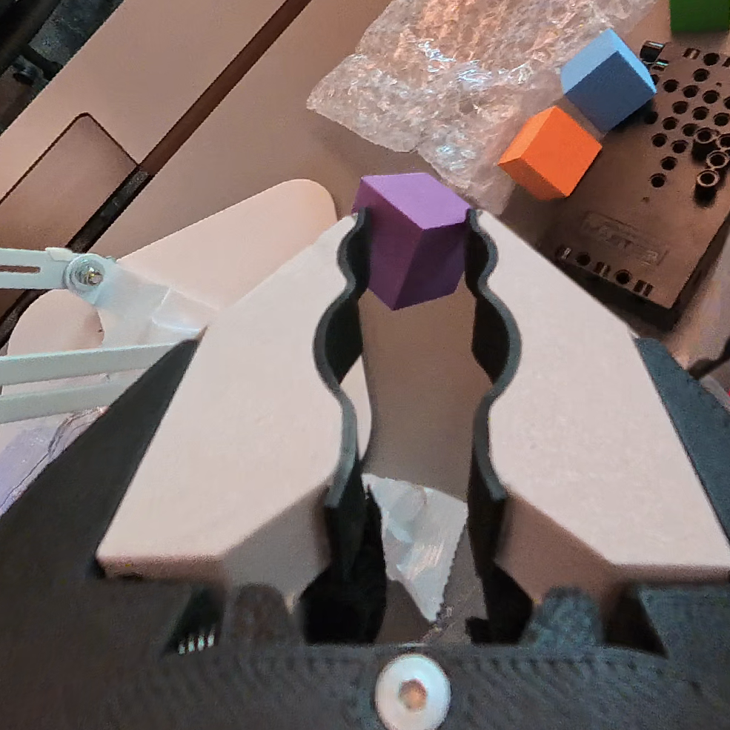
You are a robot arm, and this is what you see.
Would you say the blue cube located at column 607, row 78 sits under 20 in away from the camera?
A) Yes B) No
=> A)
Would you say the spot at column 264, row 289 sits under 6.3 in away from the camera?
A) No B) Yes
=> B)
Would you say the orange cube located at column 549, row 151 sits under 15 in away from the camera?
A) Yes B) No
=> A)
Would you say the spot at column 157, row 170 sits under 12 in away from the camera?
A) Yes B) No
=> B)
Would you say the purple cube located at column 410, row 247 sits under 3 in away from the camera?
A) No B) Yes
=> A)
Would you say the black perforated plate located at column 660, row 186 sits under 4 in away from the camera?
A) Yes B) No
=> B)
